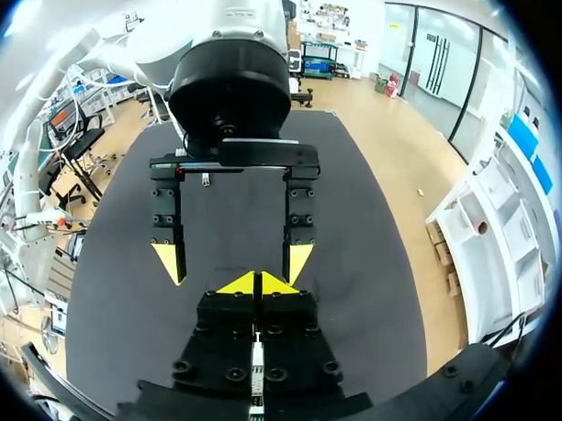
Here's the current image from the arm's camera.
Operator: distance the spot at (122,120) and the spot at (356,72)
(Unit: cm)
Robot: 468.9 cm
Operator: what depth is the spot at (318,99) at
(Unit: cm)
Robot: 233.5 cm
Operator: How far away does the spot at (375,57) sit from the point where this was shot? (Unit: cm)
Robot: 296.9 cm
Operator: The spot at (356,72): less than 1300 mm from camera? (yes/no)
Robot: No
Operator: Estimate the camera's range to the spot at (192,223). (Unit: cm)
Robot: 32.0 cm
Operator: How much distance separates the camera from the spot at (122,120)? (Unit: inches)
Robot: 87.7 in
